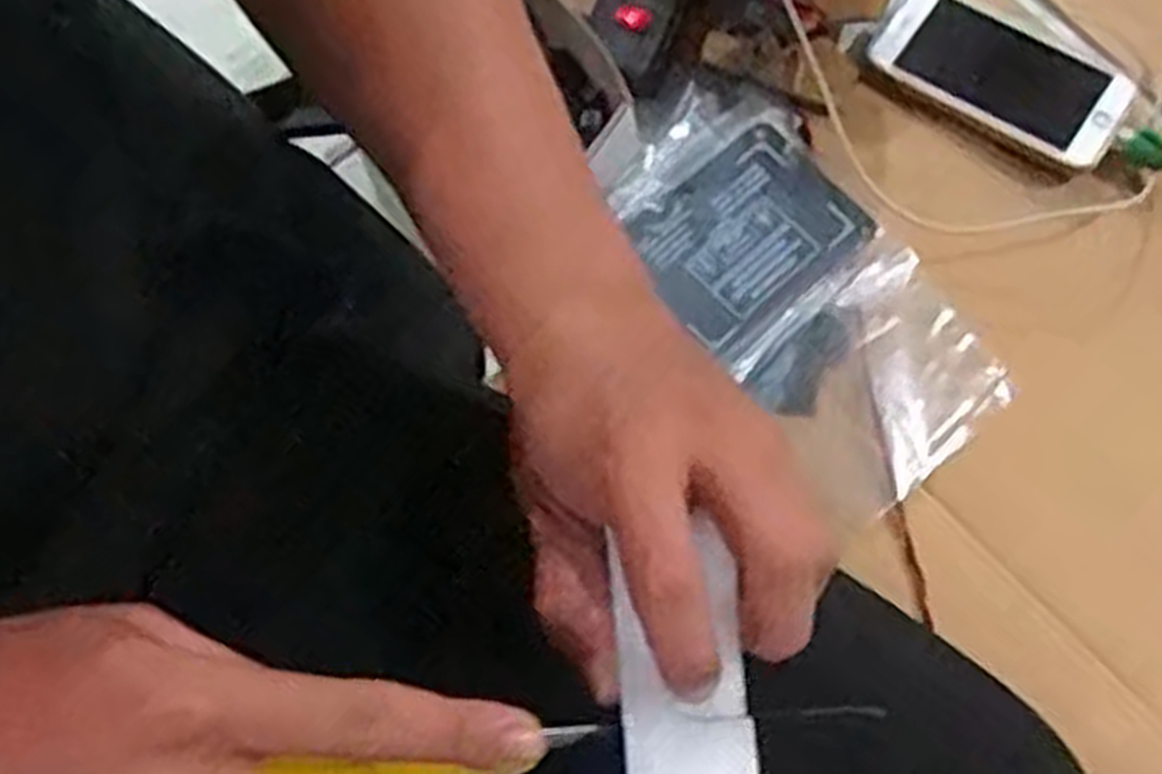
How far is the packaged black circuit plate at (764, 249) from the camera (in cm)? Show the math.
Endpoints: (814, 160), (669, 307)
Physical size ~ 12.3 cm
Apparent size = sqrt((814 - 669)**2 + (307 - 160)**2) = 206 px
Focal length ~ 1200 px
Depth = focal length * physical size / apparent size = 1200 * 12.3 / 206 = 71.7 cm
